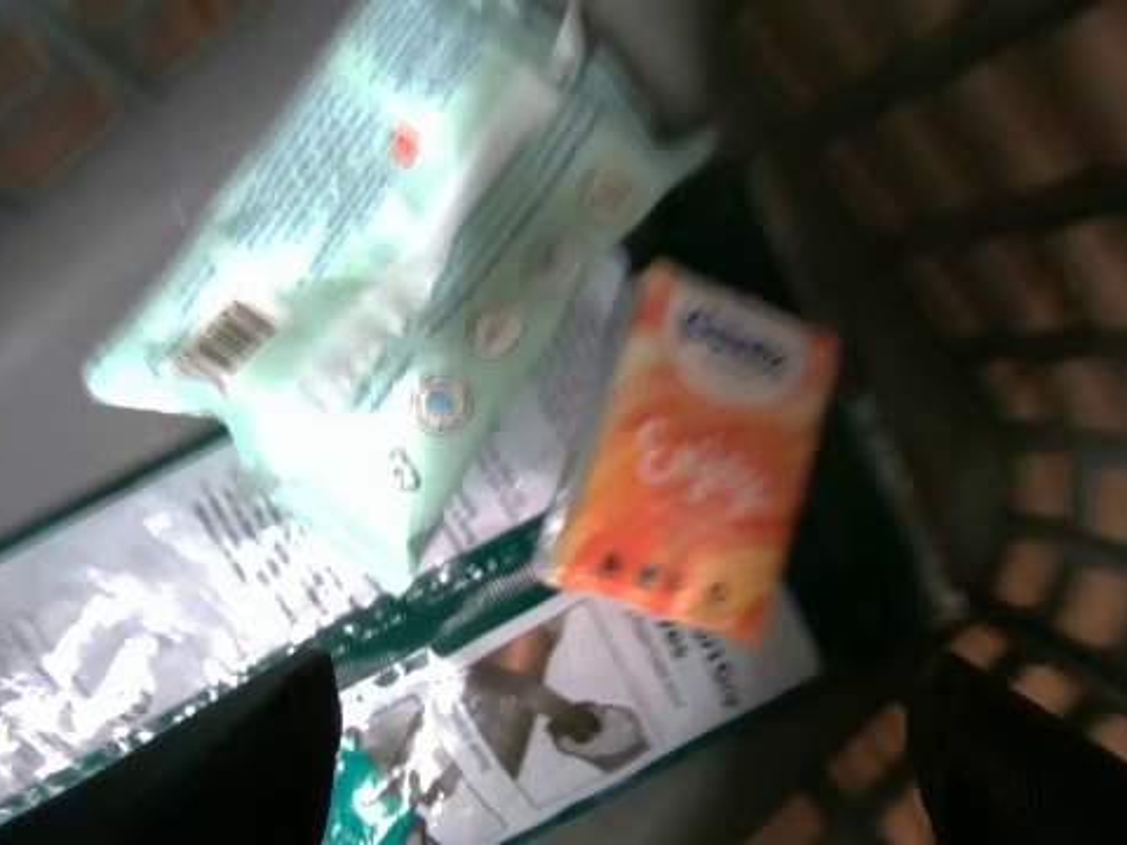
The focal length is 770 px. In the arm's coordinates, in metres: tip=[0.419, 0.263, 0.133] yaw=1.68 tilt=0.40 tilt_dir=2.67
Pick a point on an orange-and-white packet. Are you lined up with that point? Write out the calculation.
Orange-and-white packet: pixel (672, 543)
Where the gripper would land: (542, 545)
Error right in the picture ≈ 0.027 m
Error up in the picture ≈ 0.000 m
Picture right, in the arm's axes = (cos(yaw), sin(yaw)) = (cos(1.68), sin(1.68)) = (-0.109, 0.994)
Picture up, in the arm's axes = (-sin(yaw), cos(yaw)) = (-0.994, -0.109)
Move = error right * picture right + error up * picture up = 0.027 * (-0.109, 0.994) + 0.000 * (-0.994, -0.109) = (-0.003, 0.027) m
Goal = tip + move = (0.419, 0.263) + (-0.003, 0.027) = (0.416, 0.290) m
Length of the move = sqrt((-0.003)^2 + 0.027^2) = 0.027 m
Lined up (within 0.02 m)? 0.027 >= 0.02, so no
